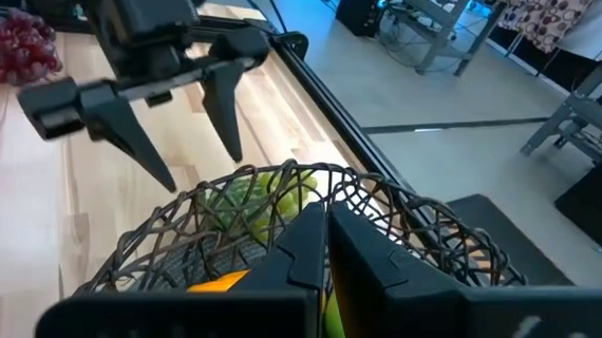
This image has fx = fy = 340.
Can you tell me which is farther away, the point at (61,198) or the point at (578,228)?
The point at (578,228).
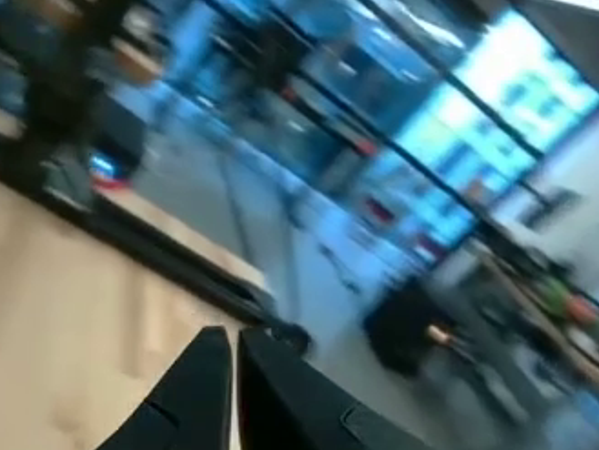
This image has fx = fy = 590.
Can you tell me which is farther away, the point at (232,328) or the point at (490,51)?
The point at (490,51).
